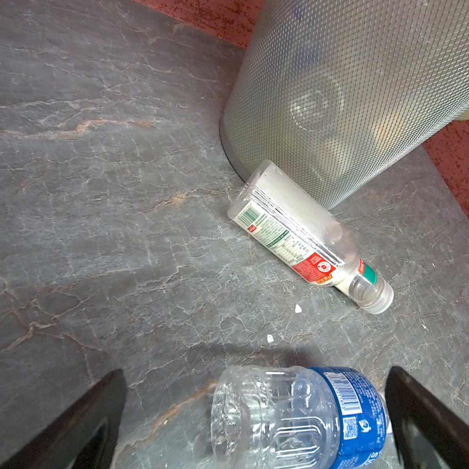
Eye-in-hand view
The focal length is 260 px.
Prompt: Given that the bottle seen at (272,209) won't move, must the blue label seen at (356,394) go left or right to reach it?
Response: left

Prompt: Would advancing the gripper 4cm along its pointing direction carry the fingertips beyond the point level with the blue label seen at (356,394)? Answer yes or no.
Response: No.

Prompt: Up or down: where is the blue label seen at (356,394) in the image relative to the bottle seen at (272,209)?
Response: down

